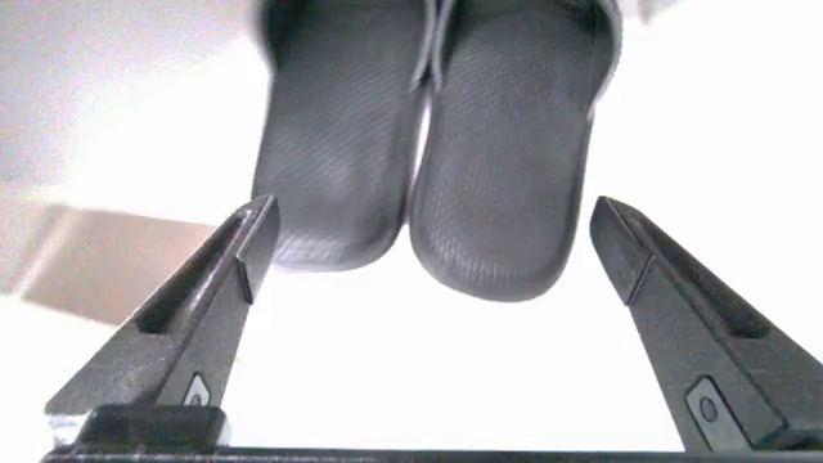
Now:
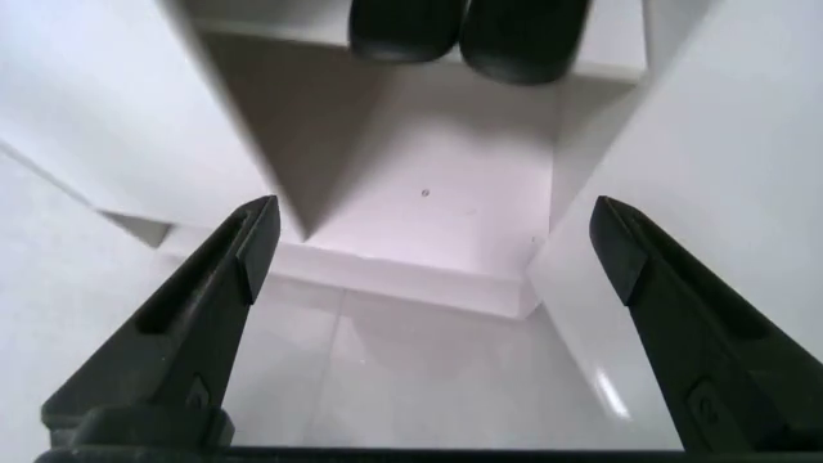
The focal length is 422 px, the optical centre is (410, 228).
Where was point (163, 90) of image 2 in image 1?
out of view
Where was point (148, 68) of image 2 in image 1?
out of view
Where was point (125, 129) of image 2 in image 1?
out of view
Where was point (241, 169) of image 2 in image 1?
hidden
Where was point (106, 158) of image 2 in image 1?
out of view
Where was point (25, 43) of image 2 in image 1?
out of view
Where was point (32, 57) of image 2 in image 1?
out of view
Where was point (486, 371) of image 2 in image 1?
out of view
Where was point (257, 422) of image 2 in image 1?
out of view
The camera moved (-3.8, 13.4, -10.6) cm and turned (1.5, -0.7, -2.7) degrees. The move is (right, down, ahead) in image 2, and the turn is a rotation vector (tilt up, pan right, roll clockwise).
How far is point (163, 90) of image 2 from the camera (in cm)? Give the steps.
Match in image 1: out of view, so can't triangulate
Estimated depth ≈ 27.8 cm
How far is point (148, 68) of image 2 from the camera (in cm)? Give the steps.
Match in image 1: out of view, so can't triangulate
Estimated depth ≈ 26.3 cm
